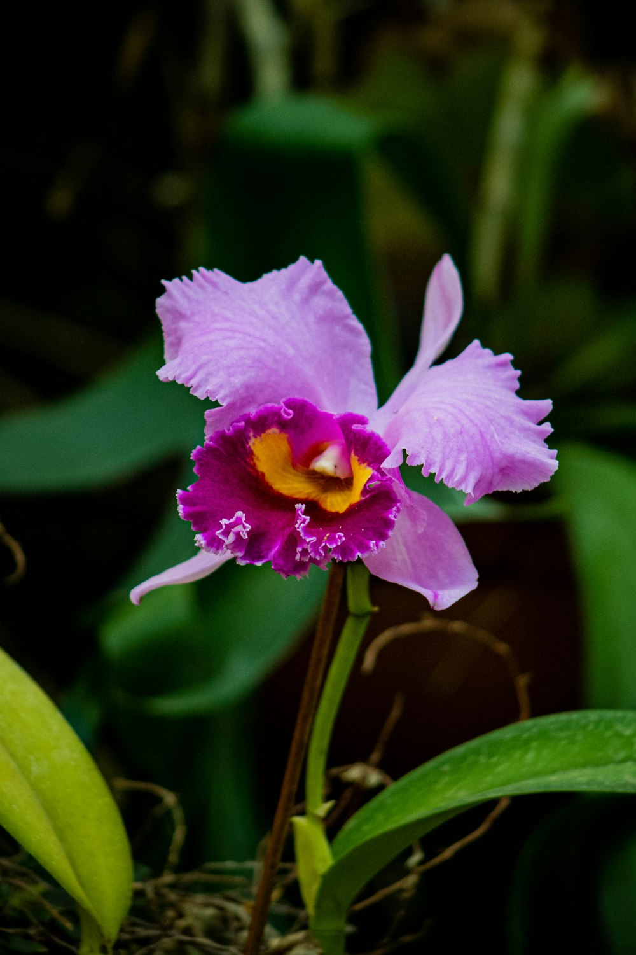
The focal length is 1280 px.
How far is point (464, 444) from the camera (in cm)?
42.0
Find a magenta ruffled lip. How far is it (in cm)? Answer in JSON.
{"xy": [277, 515], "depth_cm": 43.8}
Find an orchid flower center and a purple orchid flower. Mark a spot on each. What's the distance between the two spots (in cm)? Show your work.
Orchid flower center: pixel (314, 476), depth ≈ 45.6 cm
Purple orchid flower: pixel (337, 432), depth ≈ 44.8 cm
Gap across the image ≈ 1.7 cm
Depth gap = 45.6 − 44.8 = 0.8 cm
Distance = √(gap across the image² + depth gap²) = √(1.7² + 0.8²) = 1.9 cm
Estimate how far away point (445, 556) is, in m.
0.443
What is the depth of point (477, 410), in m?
0.426
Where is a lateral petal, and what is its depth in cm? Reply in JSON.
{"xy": [266, 342], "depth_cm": 44.9}
